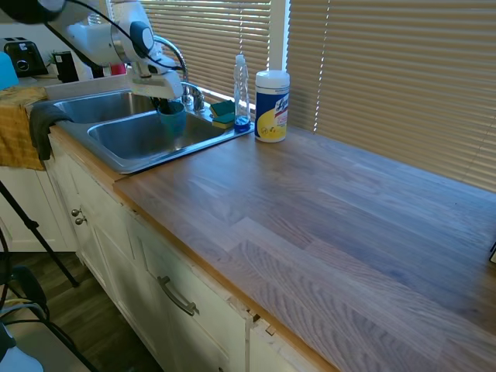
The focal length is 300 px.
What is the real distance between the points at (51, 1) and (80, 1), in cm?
17.2
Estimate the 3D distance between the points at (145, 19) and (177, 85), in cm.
17.8
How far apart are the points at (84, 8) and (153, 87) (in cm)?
36.5
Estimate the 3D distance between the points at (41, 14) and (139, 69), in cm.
49.0
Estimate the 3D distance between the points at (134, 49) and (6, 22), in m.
0.361
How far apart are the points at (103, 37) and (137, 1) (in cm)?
14.5
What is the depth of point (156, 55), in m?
0.850
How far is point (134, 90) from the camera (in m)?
0.964
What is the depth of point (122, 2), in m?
0.756
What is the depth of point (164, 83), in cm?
86.8
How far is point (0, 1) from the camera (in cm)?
35.3
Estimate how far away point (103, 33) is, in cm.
72.0
